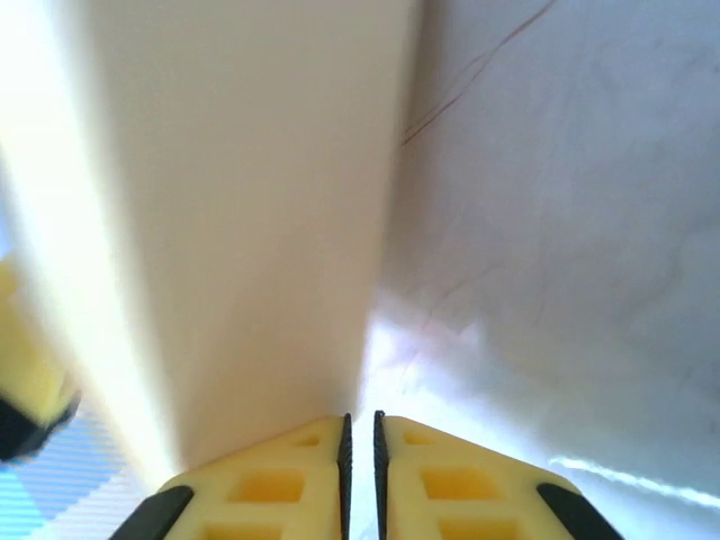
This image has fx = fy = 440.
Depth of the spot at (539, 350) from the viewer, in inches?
Somewhere near 3.1 inches.
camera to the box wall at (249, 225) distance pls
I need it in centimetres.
About 6.5 centimetres from the camera.
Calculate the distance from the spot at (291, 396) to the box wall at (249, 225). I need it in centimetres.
Approximately 3.8 centimetres.
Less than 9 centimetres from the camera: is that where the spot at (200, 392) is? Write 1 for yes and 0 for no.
1
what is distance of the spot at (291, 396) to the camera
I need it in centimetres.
The spot at (291, 396) sits about 8.7 centimetres away.
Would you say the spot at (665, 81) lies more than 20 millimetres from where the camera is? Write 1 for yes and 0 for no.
1
